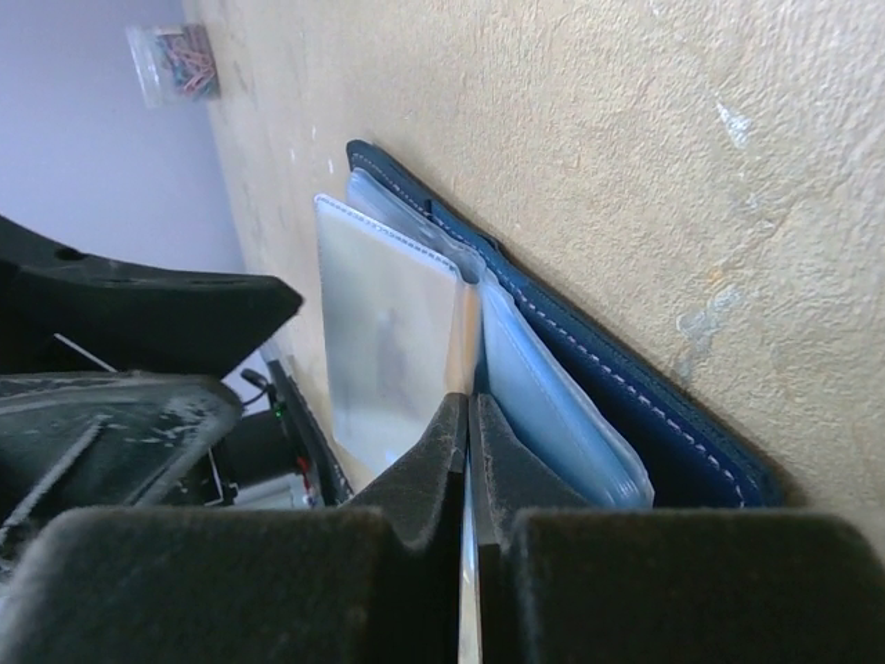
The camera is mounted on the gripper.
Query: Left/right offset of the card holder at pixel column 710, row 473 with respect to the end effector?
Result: Right by 35 mm
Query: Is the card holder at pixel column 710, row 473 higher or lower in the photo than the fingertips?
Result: Lower
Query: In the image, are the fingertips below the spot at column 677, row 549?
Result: No
